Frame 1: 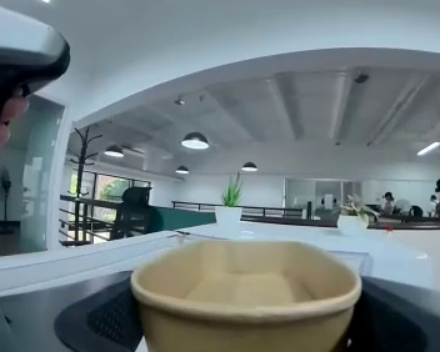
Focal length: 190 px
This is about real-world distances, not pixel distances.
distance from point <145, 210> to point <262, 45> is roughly 1.6 m
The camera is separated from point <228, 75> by 1.6 m.
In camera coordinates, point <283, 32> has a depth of 1.2 m.
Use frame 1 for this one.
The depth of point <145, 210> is 1.4 m.
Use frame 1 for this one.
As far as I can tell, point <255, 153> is 7.2 m from the camera.
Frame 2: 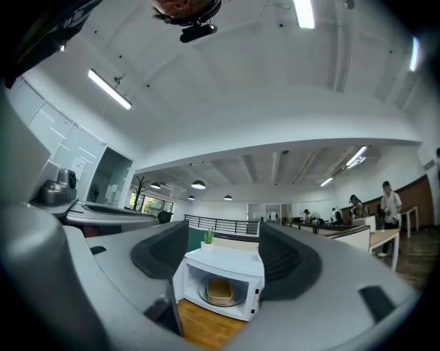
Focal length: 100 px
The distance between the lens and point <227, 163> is 5.1 m.
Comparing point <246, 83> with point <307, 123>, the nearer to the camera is point <307, 123>.
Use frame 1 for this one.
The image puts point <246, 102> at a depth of 4.7 m.
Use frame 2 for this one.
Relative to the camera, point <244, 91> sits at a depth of 1.9 m.
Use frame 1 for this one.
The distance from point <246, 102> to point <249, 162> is 2.4 m.
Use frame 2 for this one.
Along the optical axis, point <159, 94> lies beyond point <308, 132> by 0.9 m.
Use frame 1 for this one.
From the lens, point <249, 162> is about 6.6 m away.
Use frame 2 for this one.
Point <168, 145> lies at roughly 2.4 m from the camera.
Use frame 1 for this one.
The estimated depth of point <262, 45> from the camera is 1.3 m.
